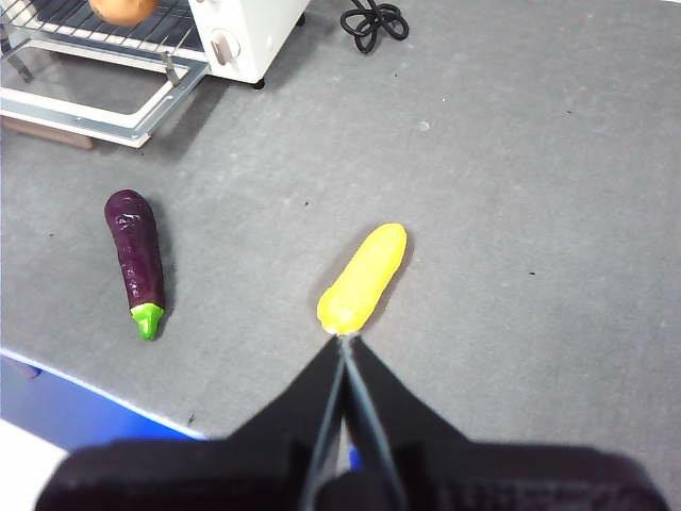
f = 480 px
Tell me the distance from the viewpoint to the surface at [192, 372]. [millimetres] About 438 millimetres.
How far is the surface at [299, 346] from me, looking through this camera (millimetres)? Approximately 448 millimetres.
Where along the depth axis is the surface at [52, 101], counting from the camera (millimetres)? Depth: 551 millimetres.
Looking at this photo, is the surface at [613, 98] or the surface at [97, 327] farther from where the picture was taken? I think the surface at [613, 98].
how far is the surface at [52, 101] from the surface at [613, 98] in real life
[millimetres] ~672 millimetres
Measured from the camera, is the surface at [495, 214] farther than the surface at [427, 98]? Write 1 for yes and 0 for no. 0
